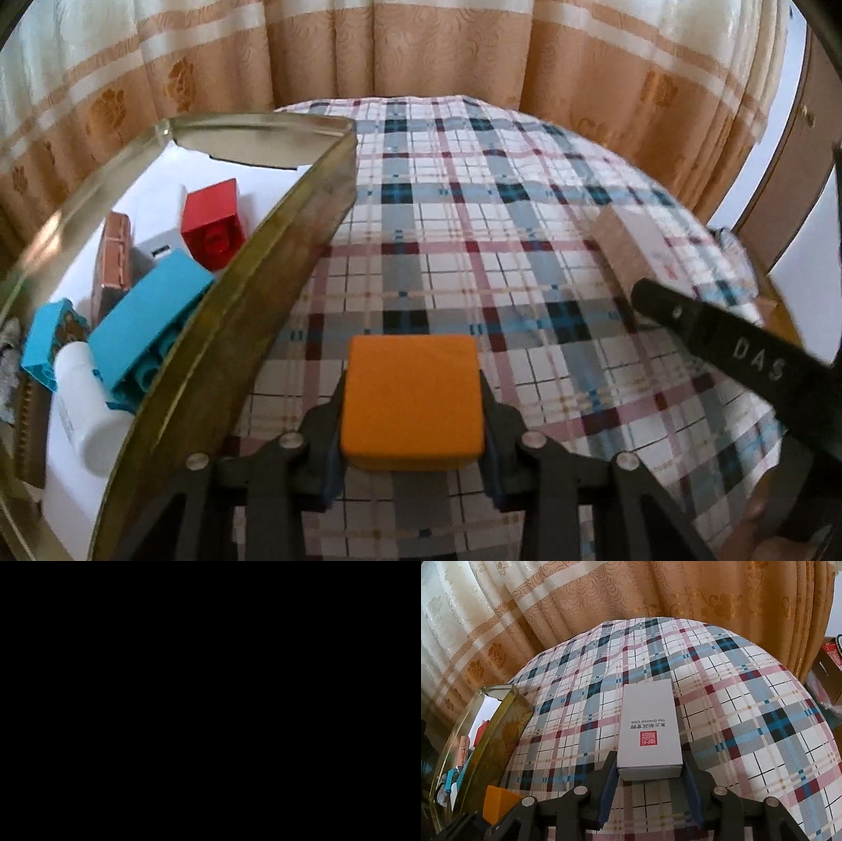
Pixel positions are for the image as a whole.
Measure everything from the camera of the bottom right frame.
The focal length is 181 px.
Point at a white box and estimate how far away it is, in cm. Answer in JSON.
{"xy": [648, 724], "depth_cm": 11.6}
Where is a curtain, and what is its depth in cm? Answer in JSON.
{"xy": [647, 565], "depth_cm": 29.2}
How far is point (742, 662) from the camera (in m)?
0.156
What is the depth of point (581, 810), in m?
0.066
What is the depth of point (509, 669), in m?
0.430
